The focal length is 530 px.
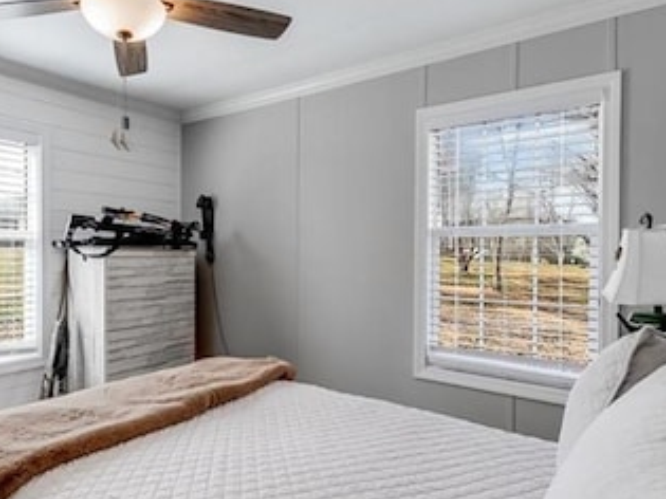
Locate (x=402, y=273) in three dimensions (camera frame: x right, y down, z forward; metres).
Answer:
(0.36, 0.14, 3.19)

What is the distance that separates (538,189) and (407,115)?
81cm

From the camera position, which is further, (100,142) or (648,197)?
(100,142)

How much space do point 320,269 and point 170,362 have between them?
3.98 ft

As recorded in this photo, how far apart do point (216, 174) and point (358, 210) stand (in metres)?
1.22

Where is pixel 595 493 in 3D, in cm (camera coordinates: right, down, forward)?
(32, 31, 75)

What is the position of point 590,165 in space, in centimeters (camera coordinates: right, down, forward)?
(116, -40, 278)

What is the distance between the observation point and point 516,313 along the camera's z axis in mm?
2959

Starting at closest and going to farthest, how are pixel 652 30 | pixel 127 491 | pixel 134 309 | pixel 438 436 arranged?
pixel 127 491, pixel 438 436, pixel 652 30, pixel 134 309

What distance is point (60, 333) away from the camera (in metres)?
3.07

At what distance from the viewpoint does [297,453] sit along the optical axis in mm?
1453

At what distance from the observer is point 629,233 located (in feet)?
7.30

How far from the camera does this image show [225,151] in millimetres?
3843

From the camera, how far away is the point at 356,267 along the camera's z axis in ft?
11.0

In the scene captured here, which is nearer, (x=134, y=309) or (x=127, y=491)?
(x=127, y=491)

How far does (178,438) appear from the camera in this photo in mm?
1510

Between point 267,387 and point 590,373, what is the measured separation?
46.7 inches

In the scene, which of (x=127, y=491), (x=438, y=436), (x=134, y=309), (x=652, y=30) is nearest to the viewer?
(x=127, y=491)

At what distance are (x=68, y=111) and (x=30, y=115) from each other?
28 centimetres

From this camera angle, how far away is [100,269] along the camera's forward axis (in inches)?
118

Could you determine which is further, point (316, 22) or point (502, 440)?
point (316, 22)

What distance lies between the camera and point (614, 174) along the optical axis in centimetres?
266

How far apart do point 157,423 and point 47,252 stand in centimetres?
204
